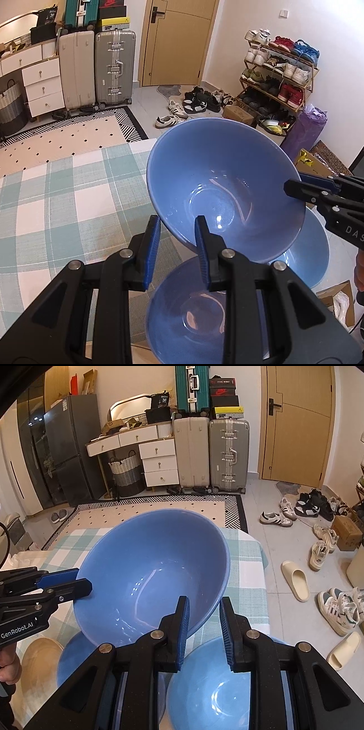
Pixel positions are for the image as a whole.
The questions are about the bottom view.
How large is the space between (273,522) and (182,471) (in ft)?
3.392

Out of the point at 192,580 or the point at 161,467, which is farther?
the point at 161,467

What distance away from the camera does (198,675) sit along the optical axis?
18.4 cm

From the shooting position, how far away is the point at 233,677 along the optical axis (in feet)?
0.642

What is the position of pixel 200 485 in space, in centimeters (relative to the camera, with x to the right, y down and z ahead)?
(18.0, -66.4, 172.2)

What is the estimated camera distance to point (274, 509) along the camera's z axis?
1.418 m

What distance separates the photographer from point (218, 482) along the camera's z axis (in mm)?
1650

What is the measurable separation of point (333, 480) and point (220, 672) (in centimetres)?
285.9

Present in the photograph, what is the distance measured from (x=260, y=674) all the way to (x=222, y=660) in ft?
0.632

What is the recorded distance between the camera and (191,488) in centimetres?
177.8

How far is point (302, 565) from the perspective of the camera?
916 mm

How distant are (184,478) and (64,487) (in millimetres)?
1711

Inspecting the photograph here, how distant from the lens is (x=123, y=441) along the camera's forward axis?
4.844 feet

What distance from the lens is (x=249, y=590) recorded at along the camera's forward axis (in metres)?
0.333

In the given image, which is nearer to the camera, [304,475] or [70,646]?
[70,646]

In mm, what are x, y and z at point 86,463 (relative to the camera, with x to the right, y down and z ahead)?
(-1204, -1043, 1703)

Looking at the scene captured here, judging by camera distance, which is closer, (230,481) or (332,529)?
(332,529)
